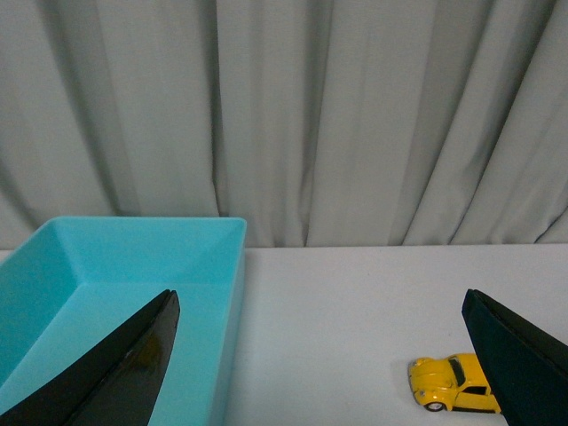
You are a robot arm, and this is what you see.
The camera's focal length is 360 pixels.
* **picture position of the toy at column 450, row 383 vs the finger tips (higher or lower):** Lower.
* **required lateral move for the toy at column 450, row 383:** Right.
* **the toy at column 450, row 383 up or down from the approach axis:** Down.
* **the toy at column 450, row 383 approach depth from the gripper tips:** 4.8 inches.
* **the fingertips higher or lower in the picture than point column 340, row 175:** Lower.
